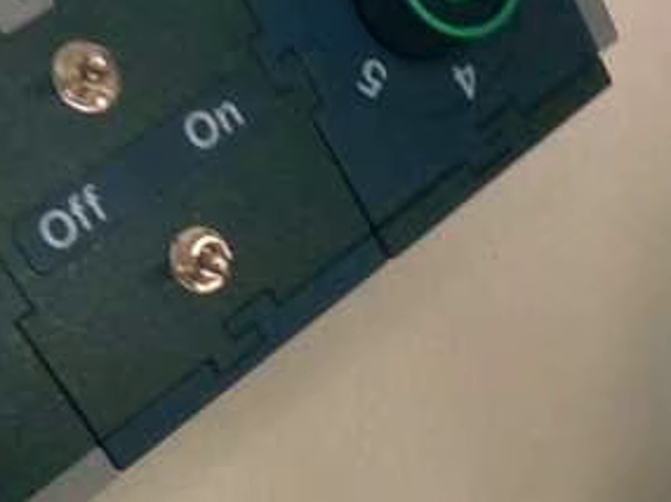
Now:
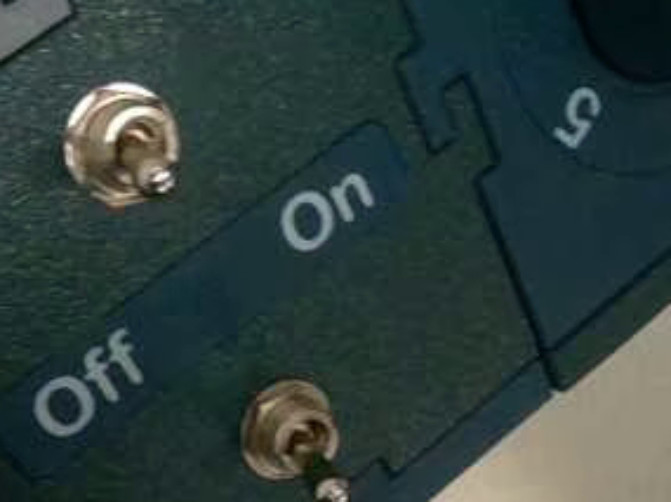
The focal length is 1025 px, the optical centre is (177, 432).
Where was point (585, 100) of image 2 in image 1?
[374, 67]
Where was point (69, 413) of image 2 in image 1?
[61, 234]
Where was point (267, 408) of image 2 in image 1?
[185, 242]
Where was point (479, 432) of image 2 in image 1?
[335, 279]
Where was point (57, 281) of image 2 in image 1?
[52, 153]
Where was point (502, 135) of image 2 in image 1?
[322, 85]
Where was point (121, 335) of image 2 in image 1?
[90, 188]
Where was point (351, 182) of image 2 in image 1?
[227, 108]
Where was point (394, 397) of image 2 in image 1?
[271, 247]
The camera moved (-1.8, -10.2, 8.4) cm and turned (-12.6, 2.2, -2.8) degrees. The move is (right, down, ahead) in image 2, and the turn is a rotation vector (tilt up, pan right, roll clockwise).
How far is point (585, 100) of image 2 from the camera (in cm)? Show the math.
Match in image 1: (374, 67)
Lens distortion: small
Corrected for the turn = (374, 67) rotated by (12.6, -2.2, 2.8) degrees = (378, -199)
Shift in y = -199 - 100 = -299 px
Pixels from centre = -199 - 432 = -631 px
Depth = (focal length × move down - pixels from centre × move ahead) / shift = (1025 × (-10.2) - (-631) × 8.4) / (-299) = (-10455 - (-5300.4)) / (-299) = -5154.6 / (-299) = 17.2 cm
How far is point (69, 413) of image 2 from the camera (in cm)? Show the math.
Match in image 1: (61, 234)
Lens distortion: small
Corrected for the turn = (61, 234) rotated by (12.6, -2.2, 2.8) degrees = (27, -23)
Shift in y = -23 - 413 = -436 px
Pixels from centre = -23 - 432 = -455 px
Depth = (focal length × move down - pixels from centre × move ahead) / shift = (1025 × (-10.2) - (-455) × 8.4) / (-436) = (-10455 - (-3822)) / (-436) = -6633 / (-436) = 15.2 cm
